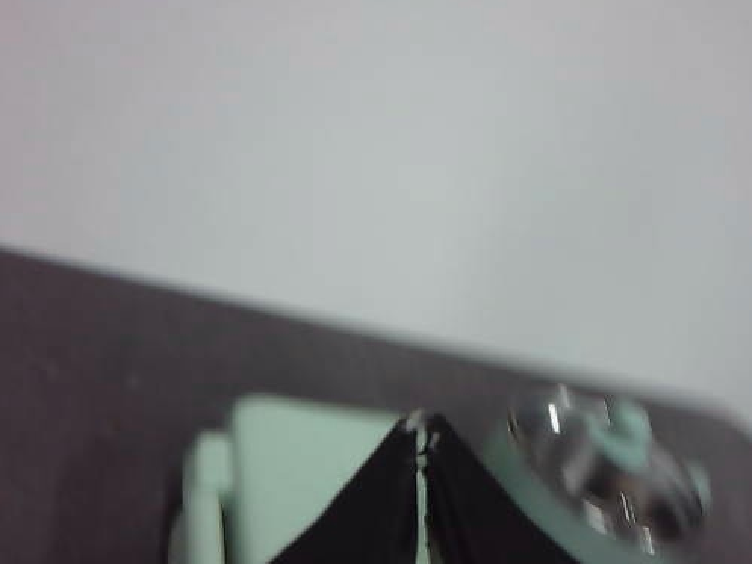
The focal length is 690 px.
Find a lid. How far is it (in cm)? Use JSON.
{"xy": [607, 472], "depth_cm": 49.9}
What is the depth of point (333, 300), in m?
0.850
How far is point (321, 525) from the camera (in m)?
0.085
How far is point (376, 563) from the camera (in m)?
0.078
